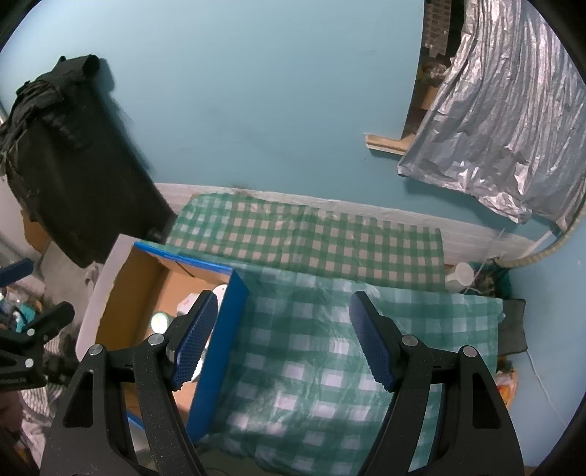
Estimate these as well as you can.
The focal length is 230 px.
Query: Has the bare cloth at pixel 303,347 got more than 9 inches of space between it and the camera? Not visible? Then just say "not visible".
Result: Yes
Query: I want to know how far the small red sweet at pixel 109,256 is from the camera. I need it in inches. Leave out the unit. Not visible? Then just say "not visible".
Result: not visible
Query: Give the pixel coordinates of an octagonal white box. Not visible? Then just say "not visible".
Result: not visible
